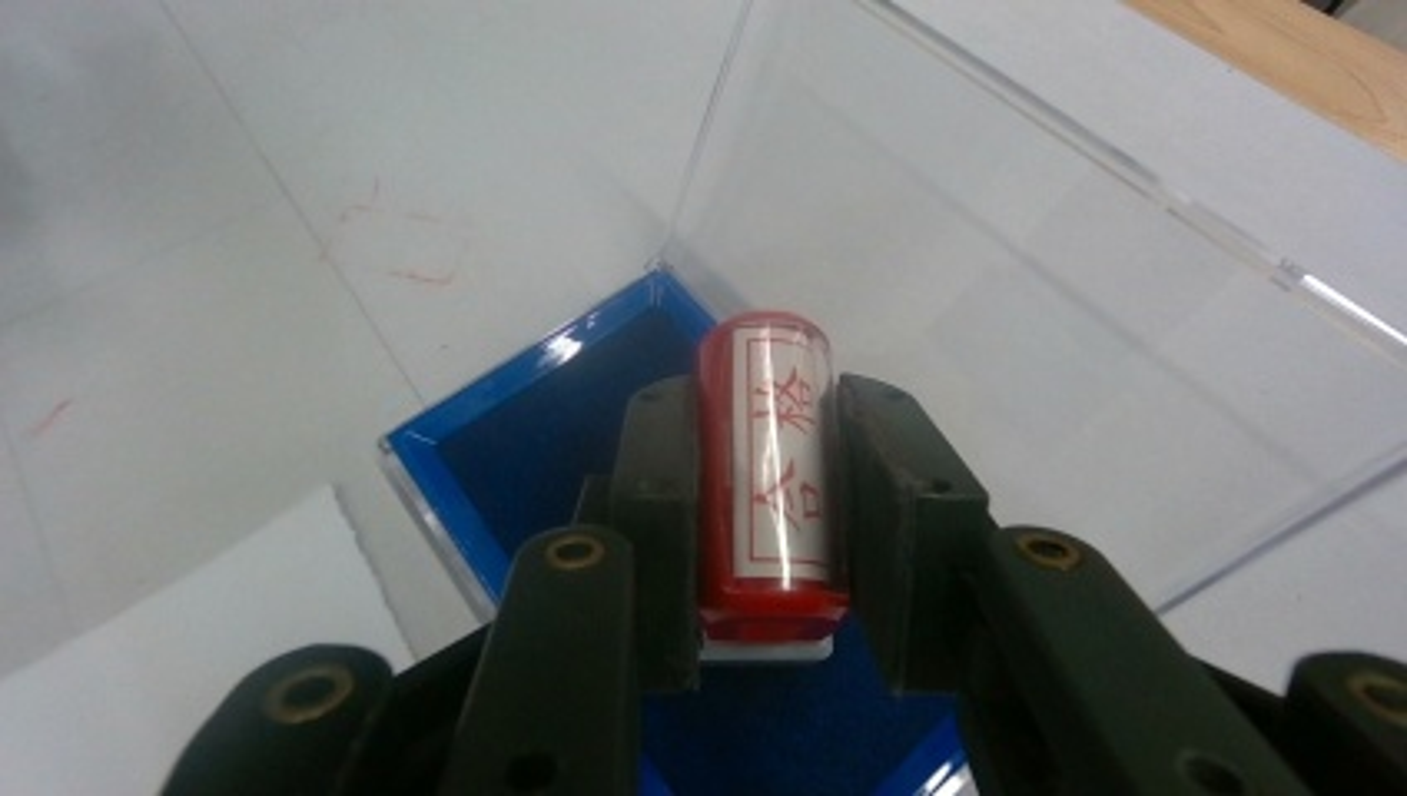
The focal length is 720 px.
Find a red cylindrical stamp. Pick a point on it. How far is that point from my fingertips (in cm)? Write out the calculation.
Where the fingertips would meet: at (759, 439), depth: about 11.2 cm
Red cylindrical stamp: at (768, 522), depth: about 8.6 cm
Forward = object depth - fingertip depth = 8.6 - 11.2 = -2.6 cm
Right of the fingertips: about -0.1 cm
Down from the fingertips: about 0.8 cm
Straight-line distance = sqrt(forward^2 + right^2 + down^2) = sqrt((-2.6)^2 + (-0.1)^2 + 0.8^2) = 2.7 cm
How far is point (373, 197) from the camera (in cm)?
22.8
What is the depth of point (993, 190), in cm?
22.9
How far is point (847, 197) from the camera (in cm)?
22.6
